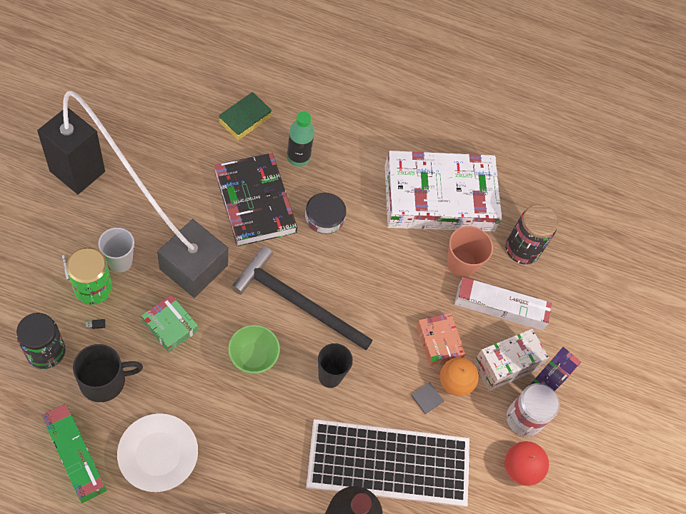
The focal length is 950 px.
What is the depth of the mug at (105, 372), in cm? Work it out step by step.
Actual span ~ 10.3 cm
Edge pixels: (81, 349), (122, 388)
Span in pixels = sqrt((122 - 81)**2 + (388 - 349)**2) = 57 px
Depth = focal length * actual span / span in pixels = 950 * 10.3 / 57 = 171.7 cm
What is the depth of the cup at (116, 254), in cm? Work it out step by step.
Actual span ~ 8.6 cm
Edge pixels: (116, 228), (116, 271)
Span in pixels = 271 - 228 = 43 px
Depth = focal length * actual span / span in pixels = 950 * 8.6 / 43 = 190.0 cm
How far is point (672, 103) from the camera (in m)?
2.26
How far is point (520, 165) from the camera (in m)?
2.13
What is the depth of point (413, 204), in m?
1.99
